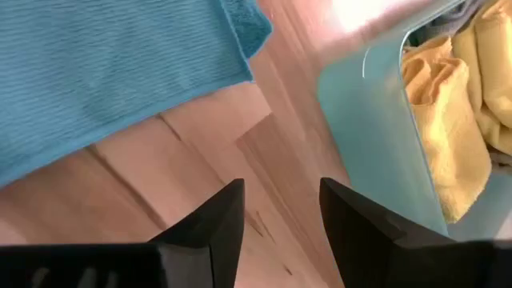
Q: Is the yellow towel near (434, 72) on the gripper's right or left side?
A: Right.
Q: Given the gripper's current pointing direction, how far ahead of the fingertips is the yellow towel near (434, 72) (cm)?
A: 11.0 centimetres from the fingertips.
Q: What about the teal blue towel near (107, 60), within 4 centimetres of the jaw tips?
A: nope
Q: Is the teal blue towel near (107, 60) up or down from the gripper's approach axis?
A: It's up.
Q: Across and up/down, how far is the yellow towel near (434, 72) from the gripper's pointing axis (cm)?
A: Shift 12.4 centimetres to the right and 3.9 centimetres up.
